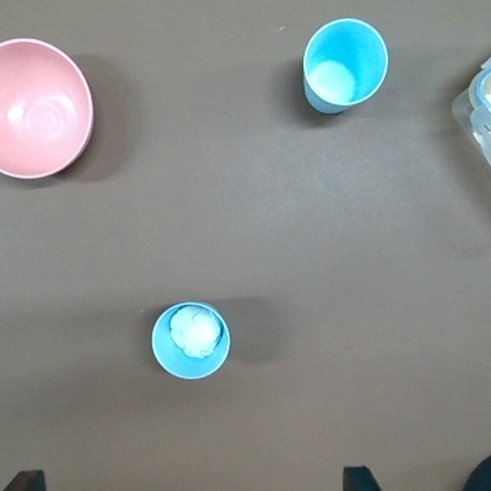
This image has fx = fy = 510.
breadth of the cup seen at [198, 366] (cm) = 8.4
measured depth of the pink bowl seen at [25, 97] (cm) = 53.5
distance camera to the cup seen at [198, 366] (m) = 0.553
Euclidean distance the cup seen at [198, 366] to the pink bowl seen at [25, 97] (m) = 0.344
